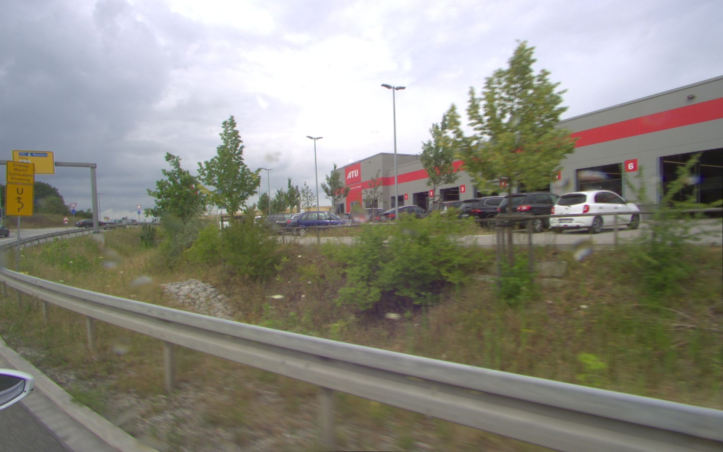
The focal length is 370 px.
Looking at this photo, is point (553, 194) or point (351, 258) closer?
point (351, 258)

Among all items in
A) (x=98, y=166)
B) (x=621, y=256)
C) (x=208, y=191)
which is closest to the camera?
(x=621, y=256)

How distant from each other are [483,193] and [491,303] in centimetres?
238

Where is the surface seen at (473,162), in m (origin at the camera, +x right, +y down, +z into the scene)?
(2.44, -1.48, 8.08)

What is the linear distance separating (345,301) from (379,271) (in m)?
1.66

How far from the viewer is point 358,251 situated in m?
10.6

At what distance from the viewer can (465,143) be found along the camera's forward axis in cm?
780

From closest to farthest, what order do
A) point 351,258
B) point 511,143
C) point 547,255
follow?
1. point 511,143
2. point 547,255
3. point 351,258

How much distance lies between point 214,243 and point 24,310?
8753 millimetres

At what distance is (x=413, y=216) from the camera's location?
9385mm

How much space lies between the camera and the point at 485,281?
927 centimetres

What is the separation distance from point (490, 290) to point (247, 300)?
730 cm

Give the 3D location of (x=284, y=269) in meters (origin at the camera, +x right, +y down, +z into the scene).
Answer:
(-2.76, 1.26, 13.20)

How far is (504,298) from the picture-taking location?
799 centimetres

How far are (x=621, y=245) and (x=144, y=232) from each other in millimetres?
52175

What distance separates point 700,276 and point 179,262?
57.0ft

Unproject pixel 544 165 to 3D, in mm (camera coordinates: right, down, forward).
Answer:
(3039, -1082, 6152)

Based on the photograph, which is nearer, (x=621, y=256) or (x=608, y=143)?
(x=621, y=256)

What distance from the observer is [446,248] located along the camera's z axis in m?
9.01

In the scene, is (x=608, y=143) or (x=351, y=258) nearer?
(x=351, y=258)

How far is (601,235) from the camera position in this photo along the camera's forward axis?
12515 millimetres

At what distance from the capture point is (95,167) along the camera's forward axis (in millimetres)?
36527

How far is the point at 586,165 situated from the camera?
82.6ft
